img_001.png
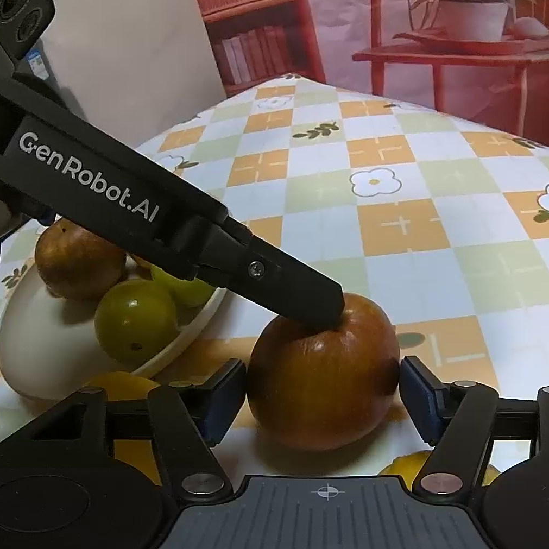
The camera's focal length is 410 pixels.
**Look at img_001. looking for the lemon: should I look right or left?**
Right.

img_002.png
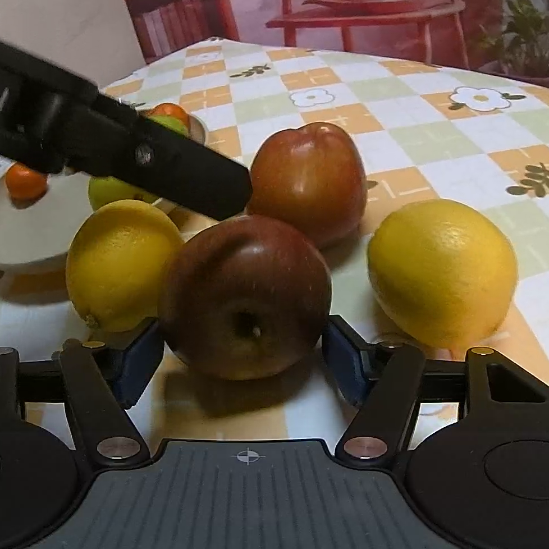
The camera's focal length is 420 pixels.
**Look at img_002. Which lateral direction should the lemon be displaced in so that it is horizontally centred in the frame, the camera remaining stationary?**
Right.

